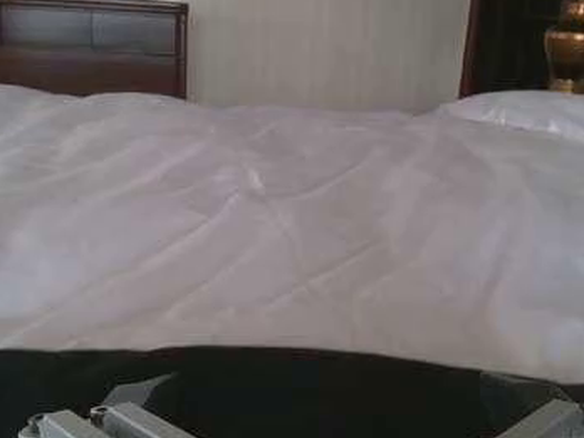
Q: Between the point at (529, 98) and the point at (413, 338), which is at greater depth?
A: the point at (529, 98)
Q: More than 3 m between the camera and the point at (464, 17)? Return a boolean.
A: true
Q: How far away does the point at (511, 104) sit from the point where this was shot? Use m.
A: ~1.45 m
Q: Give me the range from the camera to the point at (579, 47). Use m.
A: ~2.38 m
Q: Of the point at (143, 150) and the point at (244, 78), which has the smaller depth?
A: the point at (143, 150)
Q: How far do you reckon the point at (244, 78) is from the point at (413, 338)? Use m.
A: ~3.24 m
